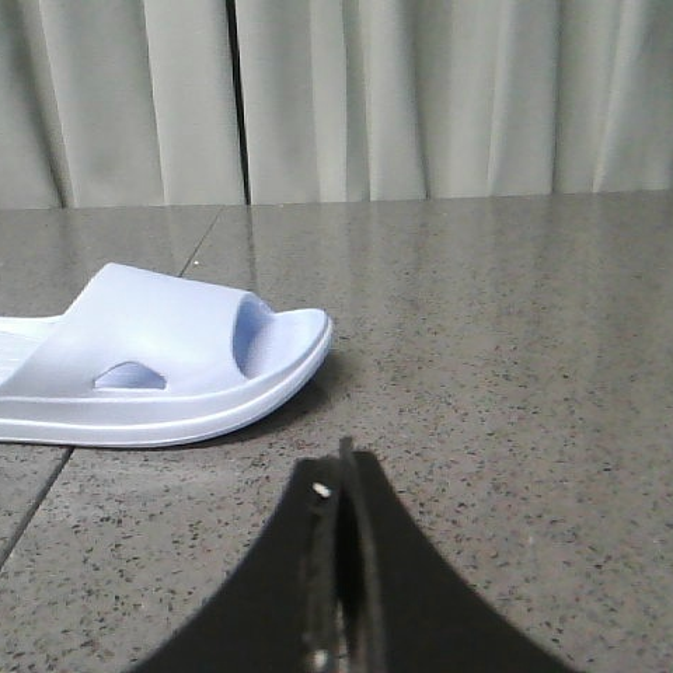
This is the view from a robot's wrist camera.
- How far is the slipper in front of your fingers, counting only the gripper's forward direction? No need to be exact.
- That'd be 7 in.
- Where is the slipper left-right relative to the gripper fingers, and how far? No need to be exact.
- I'd say 3 in to the left.
